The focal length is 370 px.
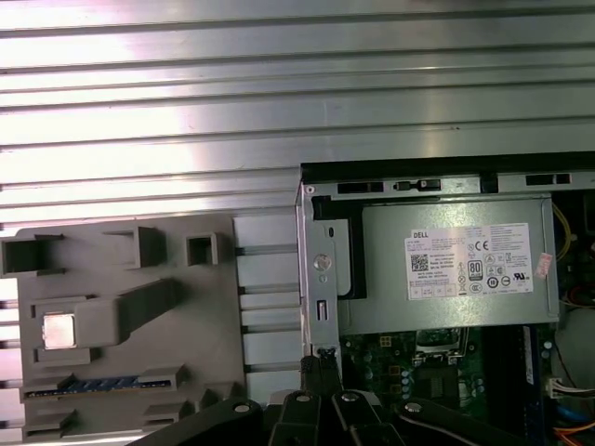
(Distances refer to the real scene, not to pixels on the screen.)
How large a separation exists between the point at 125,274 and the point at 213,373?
0.435 feet

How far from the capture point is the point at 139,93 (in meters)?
0.38

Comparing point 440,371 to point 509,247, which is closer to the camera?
point 509,247

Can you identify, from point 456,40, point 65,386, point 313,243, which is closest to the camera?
point 313,243

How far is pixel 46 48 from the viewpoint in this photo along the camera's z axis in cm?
38.0

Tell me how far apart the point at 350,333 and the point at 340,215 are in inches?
2.79

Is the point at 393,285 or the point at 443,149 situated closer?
the point at 393,285

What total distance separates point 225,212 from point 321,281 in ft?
0.65

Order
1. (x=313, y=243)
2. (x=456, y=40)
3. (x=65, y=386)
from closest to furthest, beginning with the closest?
(x=313, y=243) → (x=65, y=386) → (x=456, y=40)

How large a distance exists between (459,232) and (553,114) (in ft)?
0.90

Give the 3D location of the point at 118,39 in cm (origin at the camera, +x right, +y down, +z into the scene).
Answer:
(-18.8, -19.8, 38.2)

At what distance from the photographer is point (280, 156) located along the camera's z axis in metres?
0.38

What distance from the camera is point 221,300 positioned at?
0.37 meters

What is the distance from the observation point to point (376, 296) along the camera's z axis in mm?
220

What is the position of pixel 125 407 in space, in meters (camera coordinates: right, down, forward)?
(-0.172, 0.179, 0.362)

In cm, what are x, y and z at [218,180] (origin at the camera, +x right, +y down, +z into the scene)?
(-8.1, -4.8, 37.9)

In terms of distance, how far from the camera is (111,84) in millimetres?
380

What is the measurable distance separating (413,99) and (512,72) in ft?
0.37

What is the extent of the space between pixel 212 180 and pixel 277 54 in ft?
0.49

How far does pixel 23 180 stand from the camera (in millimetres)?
375

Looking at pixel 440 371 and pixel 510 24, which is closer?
pixel 440 371

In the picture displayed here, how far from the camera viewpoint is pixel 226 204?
37.8 centimetres

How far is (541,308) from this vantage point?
222mm
